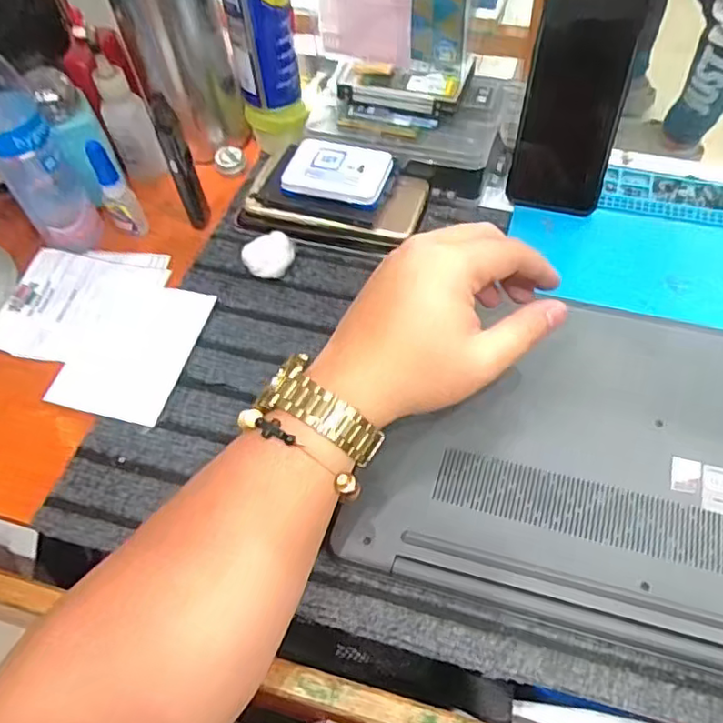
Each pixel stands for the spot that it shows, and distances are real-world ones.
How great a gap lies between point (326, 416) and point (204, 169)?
349 mm

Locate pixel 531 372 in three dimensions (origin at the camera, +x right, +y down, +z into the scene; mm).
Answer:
(114, 8, 402)

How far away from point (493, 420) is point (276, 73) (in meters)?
0.359

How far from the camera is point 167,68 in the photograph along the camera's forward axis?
547 mm

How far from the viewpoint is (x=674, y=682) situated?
317 mm

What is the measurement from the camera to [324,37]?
20.84 inches

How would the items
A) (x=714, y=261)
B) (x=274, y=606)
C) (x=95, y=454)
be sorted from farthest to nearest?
1. (x=714, y=261)
2. (x=95, y=454)
3. (x=274, y=606)

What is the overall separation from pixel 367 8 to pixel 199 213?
215 millimetres

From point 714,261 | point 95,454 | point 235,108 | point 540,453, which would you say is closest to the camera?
point 540,453

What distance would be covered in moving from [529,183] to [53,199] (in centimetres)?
38.2

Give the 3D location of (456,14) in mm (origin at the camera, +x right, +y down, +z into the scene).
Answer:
(75, -264, 485)

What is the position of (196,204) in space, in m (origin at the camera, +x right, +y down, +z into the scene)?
(-0.135, -0.130, 0.535)

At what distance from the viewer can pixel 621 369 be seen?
400mm

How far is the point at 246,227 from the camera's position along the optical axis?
0.531 meters

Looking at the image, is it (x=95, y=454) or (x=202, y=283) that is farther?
(x=202, y=283)

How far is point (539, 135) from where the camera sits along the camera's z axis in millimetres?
500

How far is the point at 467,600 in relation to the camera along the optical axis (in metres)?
0.349

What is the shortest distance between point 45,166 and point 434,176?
11.86 inches

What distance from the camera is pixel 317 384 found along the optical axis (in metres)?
0.333

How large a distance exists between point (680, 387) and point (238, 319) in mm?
319

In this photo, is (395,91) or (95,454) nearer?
(95,454)

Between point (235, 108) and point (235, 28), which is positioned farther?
point (235, 108)

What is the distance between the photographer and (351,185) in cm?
49.2
